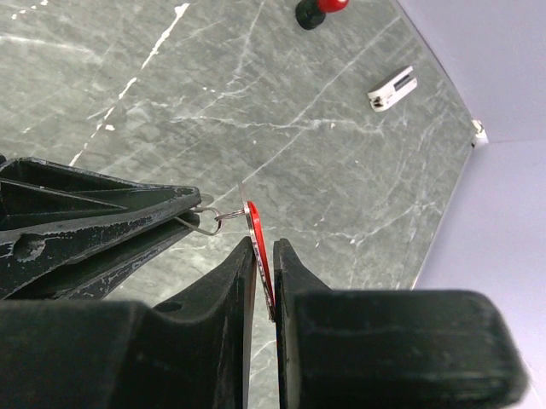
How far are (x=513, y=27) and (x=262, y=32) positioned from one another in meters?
0.42

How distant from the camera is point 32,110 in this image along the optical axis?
0.33 m

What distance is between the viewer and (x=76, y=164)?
349mm

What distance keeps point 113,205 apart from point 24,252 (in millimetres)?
44

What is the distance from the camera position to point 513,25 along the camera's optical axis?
53.6 centimetres

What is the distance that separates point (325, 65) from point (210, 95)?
19.6cm

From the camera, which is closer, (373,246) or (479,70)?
(373,246)

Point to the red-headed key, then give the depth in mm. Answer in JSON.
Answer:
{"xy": [258, 235], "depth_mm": 127}

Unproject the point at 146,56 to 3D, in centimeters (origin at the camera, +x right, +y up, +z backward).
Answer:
(-15.1, 16.5, -37.8)

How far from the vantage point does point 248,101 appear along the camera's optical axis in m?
0.45

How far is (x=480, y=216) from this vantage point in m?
0.70

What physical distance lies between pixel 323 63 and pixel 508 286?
50.3cm

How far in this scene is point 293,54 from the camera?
0.48 meters

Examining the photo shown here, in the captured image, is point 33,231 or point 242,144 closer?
point 33,231

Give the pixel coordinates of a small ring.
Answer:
(225,216)

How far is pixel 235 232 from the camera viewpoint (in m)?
0.45

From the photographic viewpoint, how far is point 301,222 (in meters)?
0.51

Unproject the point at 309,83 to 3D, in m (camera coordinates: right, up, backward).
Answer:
(0.044, 0.177, -0.497)

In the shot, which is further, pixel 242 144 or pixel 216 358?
pixel 242 144
